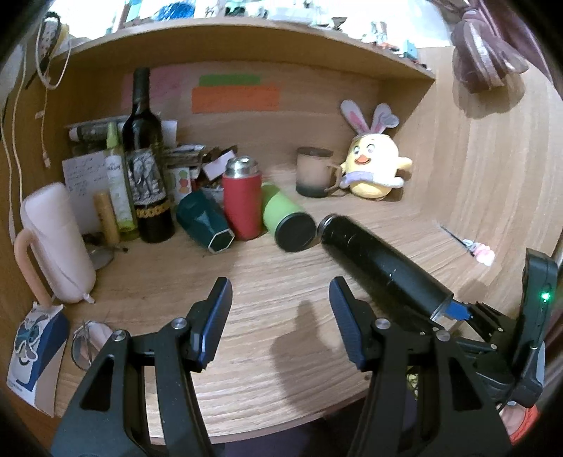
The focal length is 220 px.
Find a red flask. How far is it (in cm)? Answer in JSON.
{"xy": [241, 176], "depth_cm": 30.3}
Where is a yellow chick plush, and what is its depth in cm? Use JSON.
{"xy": [372, 164], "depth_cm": 48.2}
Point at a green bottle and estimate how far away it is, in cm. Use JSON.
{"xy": [118, 178], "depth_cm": 28.1}
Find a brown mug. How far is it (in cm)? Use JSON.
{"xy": [319, 176], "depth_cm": 50.3}
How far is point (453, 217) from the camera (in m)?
0.386
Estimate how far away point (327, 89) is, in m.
0.487
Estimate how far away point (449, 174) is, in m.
0.379
